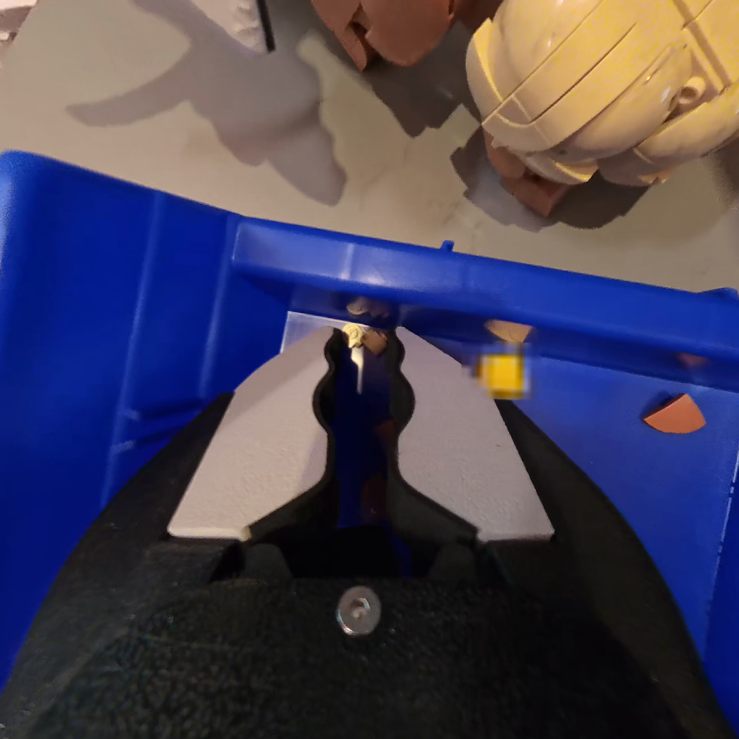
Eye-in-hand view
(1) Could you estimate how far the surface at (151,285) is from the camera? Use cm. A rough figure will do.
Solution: Approximately 8 centimeters.
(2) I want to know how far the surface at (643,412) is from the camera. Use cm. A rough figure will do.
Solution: I'd estimate 14 centimeters.
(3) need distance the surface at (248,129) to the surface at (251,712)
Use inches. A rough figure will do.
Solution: The distance is about 7 inches.
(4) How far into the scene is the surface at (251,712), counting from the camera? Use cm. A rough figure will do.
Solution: 4 centimeters, roughly.
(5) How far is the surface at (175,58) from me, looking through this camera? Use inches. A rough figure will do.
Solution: The depth is 6 inches.
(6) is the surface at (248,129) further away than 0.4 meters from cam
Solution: Nope
